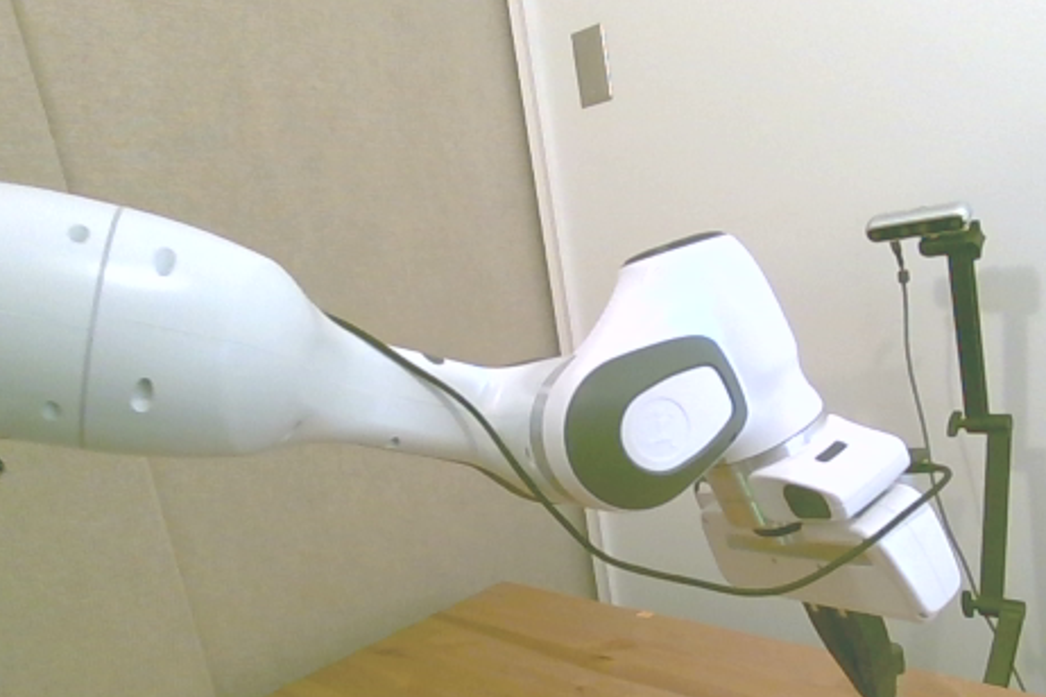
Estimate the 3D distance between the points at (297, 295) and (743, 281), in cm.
24.1
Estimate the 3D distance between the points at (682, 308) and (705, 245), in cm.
4.0
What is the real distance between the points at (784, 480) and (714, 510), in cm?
12.3
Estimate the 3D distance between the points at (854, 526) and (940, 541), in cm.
5.2
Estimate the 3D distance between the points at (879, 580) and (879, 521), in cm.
4.8
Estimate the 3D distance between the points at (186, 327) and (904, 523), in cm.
37.4
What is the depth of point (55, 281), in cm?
35.2
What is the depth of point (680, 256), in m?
0.502
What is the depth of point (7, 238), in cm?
35.0
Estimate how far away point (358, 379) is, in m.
0.508
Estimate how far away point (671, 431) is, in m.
0.480
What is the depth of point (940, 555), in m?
0.513
